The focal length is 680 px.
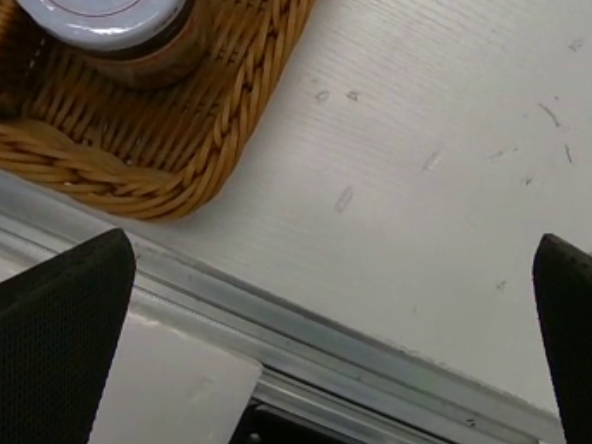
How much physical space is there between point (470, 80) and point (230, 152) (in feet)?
0.445

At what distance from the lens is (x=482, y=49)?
33.2 cm

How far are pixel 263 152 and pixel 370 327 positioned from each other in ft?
0.337

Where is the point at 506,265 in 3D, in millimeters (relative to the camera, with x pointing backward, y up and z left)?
(-342, -22, -109)

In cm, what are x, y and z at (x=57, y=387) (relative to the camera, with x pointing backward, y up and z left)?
(-12.0, -2.8, 4.0)

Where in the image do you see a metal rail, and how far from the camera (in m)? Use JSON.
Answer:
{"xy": [375, 355], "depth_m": 0.346}

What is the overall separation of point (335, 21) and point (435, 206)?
0.105m

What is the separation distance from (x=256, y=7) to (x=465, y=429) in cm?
23.8

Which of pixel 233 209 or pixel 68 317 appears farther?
pixel 233 209

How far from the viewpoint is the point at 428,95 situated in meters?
0.334

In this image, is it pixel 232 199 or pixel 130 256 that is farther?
pixel 232 199

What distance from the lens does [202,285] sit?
1.117ft

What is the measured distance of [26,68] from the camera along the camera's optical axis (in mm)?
312

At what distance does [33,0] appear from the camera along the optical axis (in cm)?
22.7

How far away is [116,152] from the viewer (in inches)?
12.93

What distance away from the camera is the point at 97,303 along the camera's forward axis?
0.136 m

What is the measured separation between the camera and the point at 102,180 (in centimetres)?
27.5

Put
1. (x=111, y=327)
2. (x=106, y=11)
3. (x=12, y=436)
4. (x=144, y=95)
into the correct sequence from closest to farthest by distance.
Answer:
(x=12, y=436), (x=111, y=327), (x=106, y=11), (x=144, y=95)
